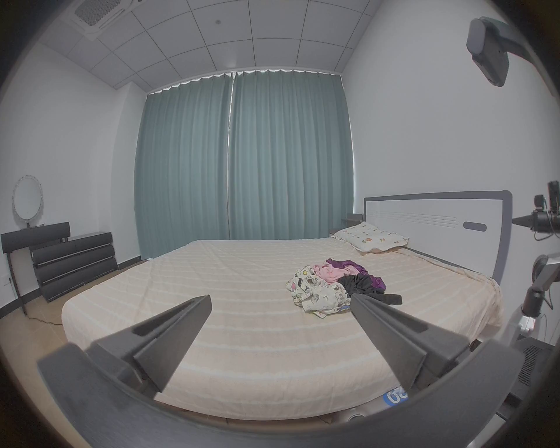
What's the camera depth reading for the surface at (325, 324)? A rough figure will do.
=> About 0.4m
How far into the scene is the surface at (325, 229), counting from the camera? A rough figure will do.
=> About 2.0m
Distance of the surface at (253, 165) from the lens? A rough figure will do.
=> About 1.9m
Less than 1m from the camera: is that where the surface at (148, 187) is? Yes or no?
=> No
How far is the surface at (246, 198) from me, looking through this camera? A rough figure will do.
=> About 1.9m
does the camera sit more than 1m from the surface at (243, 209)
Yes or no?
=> Yes
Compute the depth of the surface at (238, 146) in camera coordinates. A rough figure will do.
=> About 1.8m
